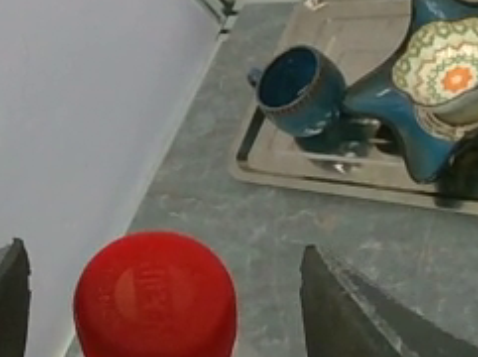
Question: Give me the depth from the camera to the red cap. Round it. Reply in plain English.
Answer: The red cap lies at roughly 6 inches from the camera.

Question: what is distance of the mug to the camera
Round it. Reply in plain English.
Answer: The mug sits 32 inches from the camera.

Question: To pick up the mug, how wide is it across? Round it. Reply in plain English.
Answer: A grasp on the mug requires a jaw opening of about 3 inches.

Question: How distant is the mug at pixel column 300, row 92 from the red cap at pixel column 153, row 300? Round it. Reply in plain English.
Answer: The Euclidean distance from the red cap at pixel column 153, row 300 to the mug at pixel column 300, row 92 measures 26 inches.

